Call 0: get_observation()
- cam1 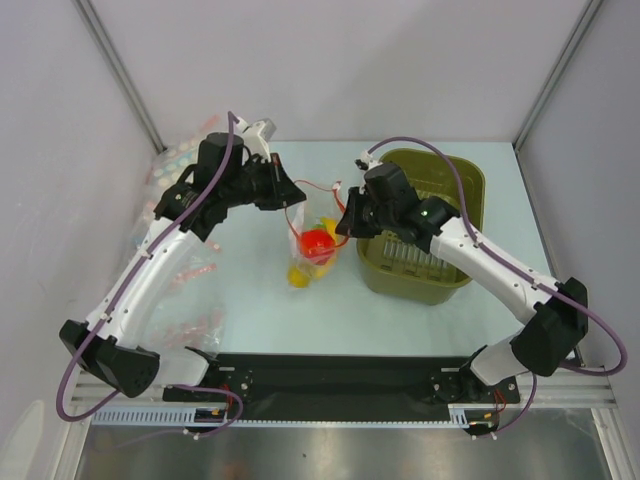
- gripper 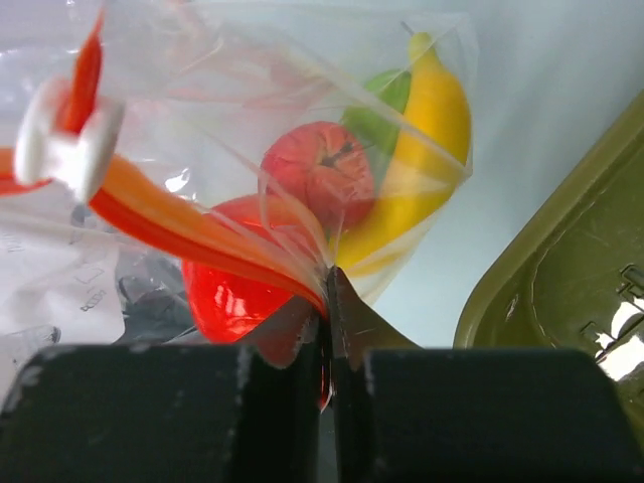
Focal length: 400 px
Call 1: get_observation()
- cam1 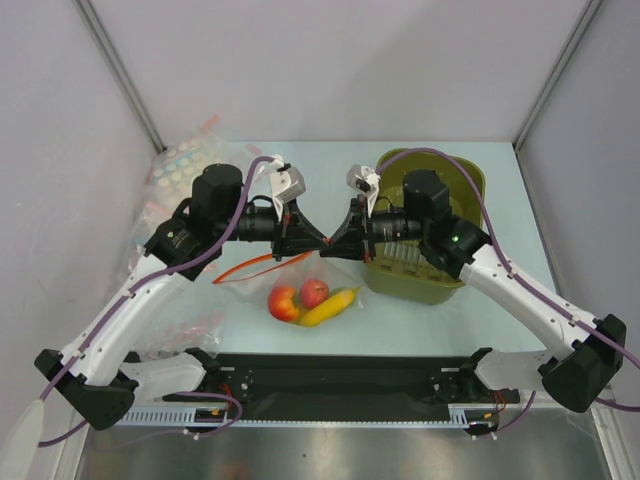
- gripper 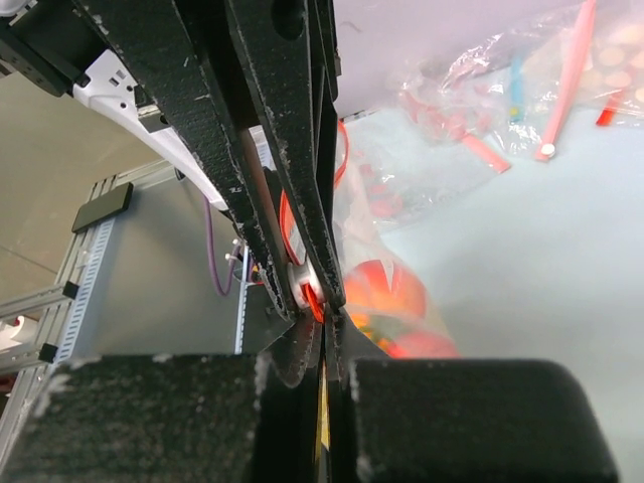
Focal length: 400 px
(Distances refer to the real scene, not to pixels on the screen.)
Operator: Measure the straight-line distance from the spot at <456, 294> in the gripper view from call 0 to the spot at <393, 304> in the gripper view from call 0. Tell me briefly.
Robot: That's roughly 0.059 m.
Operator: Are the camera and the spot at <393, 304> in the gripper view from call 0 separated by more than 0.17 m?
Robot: yes
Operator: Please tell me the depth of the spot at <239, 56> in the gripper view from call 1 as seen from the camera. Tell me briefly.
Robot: 0.093 m or so.
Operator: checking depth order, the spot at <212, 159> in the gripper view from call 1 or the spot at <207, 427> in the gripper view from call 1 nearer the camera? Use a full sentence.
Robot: The spot at <207, 427> in the gripper view from call 1 is the nearer one.
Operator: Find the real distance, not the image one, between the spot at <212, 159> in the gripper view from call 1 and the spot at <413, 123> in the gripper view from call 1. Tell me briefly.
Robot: 0.501 m or so.
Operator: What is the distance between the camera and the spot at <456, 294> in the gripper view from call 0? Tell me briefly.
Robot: Looks like 0.336 m.
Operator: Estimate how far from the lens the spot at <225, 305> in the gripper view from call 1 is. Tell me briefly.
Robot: It's roughly 0.564 m from the lens.
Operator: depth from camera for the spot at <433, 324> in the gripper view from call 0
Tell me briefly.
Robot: That's 0.352 m.
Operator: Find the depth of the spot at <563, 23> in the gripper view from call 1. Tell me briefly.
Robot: Looks like 0.526 m.
